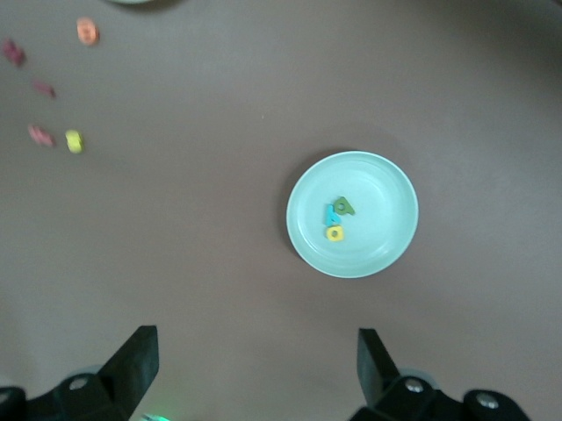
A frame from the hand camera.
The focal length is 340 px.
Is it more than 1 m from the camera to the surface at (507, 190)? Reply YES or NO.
NO

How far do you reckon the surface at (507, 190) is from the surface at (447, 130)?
About 14.0 cm.

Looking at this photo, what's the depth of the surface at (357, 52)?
Depth: 48.1 cm.

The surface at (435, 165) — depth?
Maybe 52.0 cm.

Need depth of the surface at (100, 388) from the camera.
It's about 10.7 cm away.

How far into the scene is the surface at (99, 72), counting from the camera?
Around 48.7 cm.

